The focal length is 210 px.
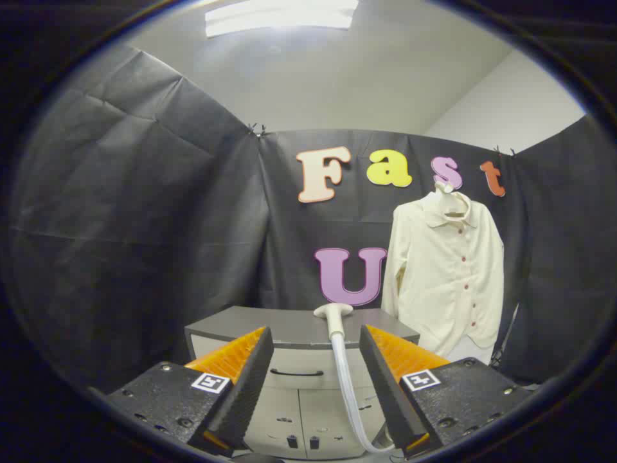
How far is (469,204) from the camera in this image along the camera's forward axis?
562 millimetres

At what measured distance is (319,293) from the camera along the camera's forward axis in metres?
0.91

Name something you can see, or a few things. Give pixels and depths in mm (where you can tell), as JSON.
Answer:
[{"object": "dark handle", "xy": [296, 373], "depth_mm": 344}, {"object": "bright light panel", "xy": [282, 15]}, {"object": "black cloth wall", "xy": [148, 213], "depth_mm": 456}, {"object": "grey cabinet", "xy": [290, 324], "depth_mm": 482}, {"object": "cream long-sleeved shirt", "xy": [446, 274], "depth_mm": 508}]

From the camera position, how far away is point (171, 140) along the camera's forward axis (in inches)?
20.06

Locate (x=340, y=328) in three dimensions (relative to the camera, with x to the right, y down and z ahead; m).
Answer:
(0.061, 0.217, 0.366)

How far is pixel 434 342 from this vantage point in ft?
1.44

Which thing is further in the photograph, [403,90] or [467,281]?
[403,90]

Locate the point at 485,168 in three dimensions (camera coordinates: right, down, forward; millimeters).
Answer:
(1135, -490, 945)

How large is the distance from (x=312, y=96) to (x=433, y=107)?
1527mm

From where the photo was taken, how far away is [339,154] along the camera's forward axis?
3.323ft

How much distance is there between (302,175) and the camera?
1.00 m

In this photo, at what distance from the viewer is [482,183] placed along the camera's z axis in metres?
0.94

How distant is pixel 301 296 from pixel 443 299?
60.4 centimetres

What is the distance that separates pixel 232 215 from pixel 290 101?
6.406ft

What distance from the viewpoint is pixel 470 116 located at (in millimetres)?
1439

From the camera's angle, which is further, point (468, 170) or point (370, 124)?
point (370, 124)

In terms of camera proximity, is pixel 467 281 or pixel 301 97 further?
pixel 301 97

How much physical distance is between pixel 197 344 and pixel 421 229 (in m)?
0.69
